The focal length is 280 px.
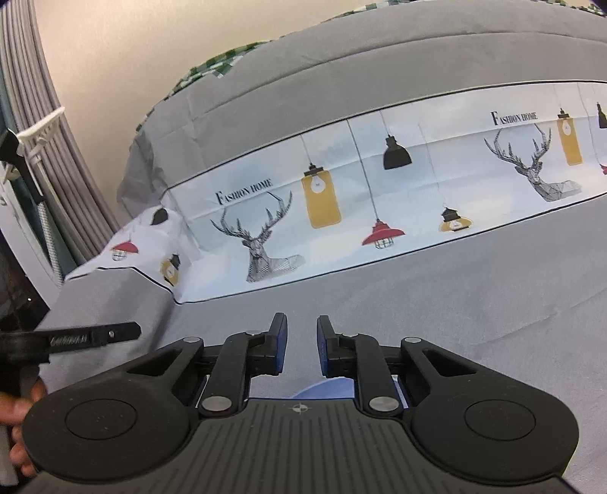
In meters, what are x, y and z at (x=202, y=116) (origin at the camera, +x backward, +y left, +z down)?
(-0.556, 0.221, -0.310)

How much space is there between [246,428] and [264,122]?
0.584 meters

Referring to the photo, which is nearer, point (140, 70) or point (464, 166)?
point (464, 166)

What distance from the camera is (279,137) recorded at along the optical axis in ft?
1.803

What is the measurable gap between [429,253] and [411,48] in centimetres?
41.1

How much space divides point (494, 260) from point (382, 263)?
0.186 metres

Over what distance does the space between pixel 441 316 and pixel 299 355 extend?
193 mm

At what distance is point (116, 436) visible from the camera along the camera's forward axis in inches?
1.55

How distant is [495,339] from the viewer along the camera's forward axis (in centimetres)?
25.7

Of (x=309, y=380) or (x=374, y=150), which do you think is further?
(x=374, y=150)

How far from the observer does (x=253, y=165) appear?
0.577 meters

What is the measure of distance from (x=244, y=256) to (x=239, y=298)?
11.8 cm

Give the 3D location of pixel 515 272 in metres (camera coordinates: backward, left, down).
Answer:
(-0.314, -0.300, 0.024)

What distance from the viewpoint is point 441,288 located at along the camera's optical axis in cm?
35.7

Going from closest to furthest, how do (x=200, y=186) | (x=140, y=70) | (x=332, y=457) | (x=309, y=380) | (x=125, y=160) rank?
(x=332, y=457), (x=309, y=380), (x=200, y=186), (x=140, y=70), (x=125, y=160)

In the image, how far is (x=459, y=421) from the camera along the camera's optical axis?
0.152 ft

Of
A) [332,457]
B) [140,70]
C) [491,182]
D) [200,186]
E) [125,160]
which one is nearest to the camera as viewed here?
[332,457]

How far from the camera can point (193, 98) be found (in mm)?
556

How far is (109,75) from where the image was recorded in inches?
26.29

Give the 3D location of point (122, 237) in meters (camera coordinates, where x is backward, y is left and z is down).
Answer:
(-0.567, 0.413, -0.040)

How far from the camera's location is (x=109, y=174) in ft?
2.816

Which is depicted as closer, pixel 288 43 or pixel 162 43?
pixel 288 43

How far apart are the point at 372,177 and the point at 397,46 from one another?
28.8 centimetres
